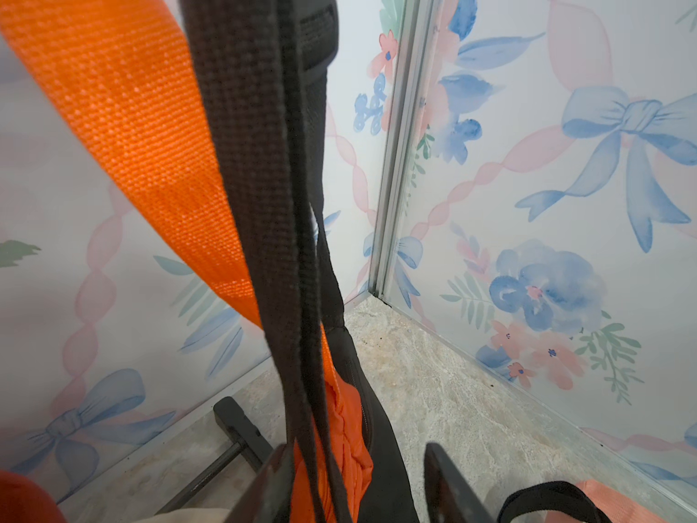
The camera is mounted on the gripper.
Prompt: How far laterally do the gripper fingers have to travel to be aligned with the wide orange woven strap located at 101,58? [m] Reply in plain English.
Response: Compared with the fingertips, the wide orange woven strap located at 101,58 sits off to the side by 0.060 m to the left.

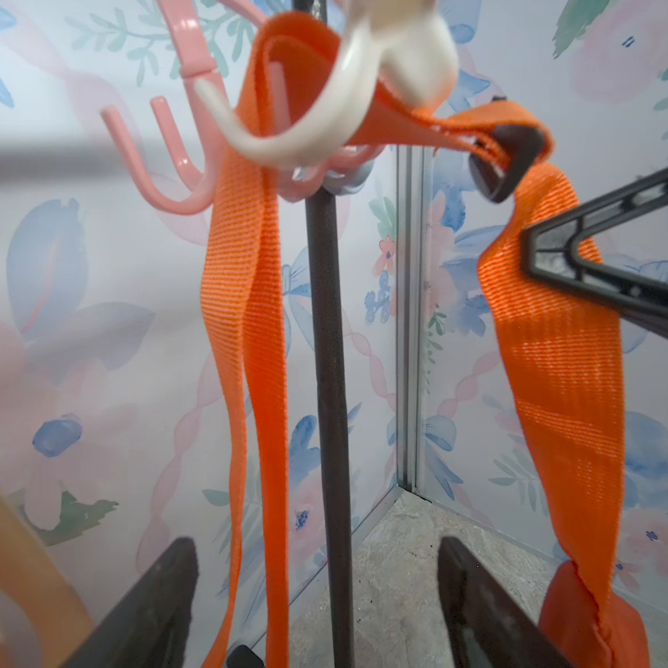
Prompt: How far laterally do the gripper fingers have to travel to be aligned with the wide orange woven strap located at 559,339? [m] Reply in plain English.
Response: Compared with the fingertips, the wide orange woven strap located at 559,339 sits off to the side by 0.084 m to the right.

